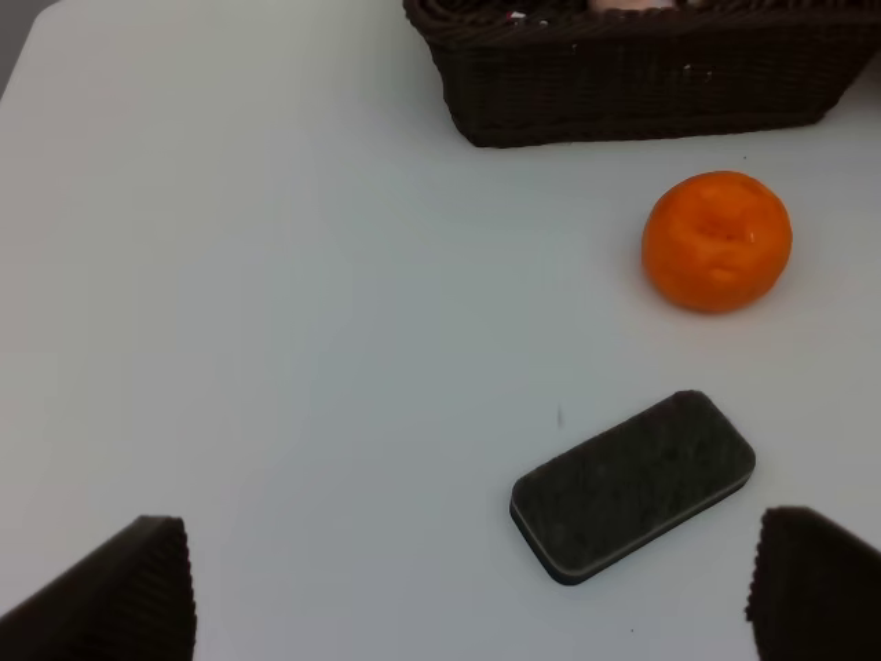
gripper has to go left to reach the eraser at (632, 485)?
No.
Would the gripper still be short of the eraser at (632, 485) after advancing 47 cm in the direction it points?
No.
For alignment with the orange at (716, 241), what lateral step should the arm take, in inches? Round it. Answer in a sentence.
Relative to the jaws, the side-to-side position of the orange at (716, 241) is 5 in right.
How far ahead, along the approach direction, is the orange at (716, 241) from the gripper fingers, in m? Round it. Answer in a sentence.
The orange at (716, 241) lies ahead of the gripper tips, along the gripper axis, by 0.30 m.
